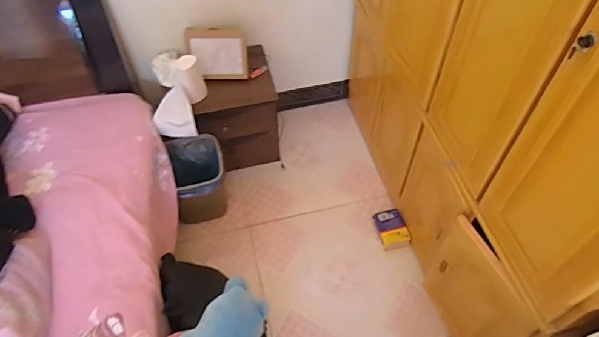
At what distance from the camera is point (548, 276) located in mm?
884

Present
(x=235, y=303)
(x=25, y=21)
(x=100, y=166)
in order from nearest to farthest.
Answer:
(x=235, y=303) → (x=100, y=166) → (x=25, y=21)

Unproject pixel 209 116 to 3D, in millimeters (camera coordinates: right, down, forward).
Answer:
(-331, -191, 1601)

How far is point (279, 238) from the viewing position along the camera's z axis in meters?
1.69

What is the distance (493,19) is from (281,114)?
1.26m

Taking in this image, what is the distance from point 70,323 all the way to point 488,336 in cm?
110.0

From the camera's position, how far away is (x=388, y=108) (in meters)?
1.62

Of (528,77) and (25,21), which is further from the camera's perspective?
(25,21)

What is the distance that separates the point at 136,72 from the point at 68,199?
0.64 metres

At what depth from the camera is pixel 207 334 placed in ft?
1.57

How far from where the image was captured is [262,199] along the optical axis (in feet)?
5.88

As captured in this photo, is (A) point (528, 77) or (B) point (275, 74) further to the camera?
(B) point (275, 74)

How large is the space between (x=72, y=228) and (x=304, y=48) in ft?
4.12

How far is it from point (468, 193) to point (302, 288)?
724 mm

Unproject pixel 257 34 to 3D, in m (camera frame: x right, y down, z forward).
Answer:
(-0.190, -0.603, 1.962)

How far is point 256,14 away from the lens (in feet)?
6.28

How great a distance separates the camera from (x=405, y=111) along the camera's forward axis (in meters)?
1.43

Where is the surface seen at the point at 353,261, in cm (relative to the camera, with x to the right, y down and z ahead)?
(20.1, 34.8, 162.9)

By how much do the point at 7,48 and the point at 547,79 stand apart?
174.8 cm

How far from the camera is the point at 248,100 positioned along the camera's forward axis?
64.21 inches

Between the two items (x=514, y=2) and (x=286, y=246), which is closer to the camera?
(x=514, y=2)

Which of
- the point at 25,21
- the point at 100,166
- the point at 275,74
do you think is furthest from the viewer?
the point at 275,74

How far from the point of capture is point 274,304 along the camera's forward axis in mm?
1540
